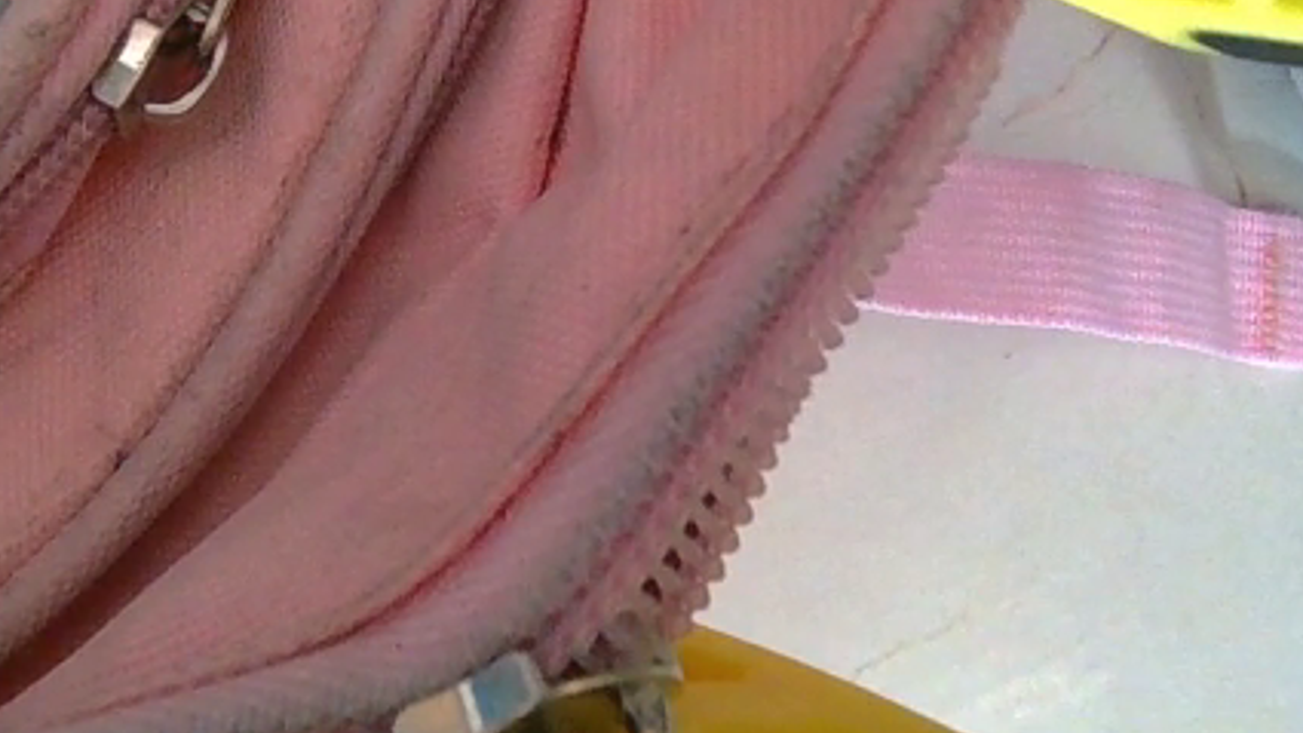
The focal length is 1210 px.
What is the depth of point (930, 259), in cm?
19.1
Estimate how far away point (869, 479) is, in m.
0.187
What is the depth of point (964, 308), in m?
0.192
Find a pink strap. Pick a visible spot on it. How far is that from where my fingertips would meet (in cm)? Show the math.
Where the fingertips would meet: at (582, 673), depth ≈ 9.4 cm
Pink strap: at (1040, 243), depth ≈ 19.5 cm
Ahead = object depth − fingertip depth = 19.5 − 9.4 = 10.1 cm
Right of the fingertips ≈ 7.6 cm
Down from the fingertips ≈ -3.2 cm
Straight-line distance = √(ahead² + right² + down²) = √(10.1² + 7.6² + (-3.2)²) = 13.0 cm
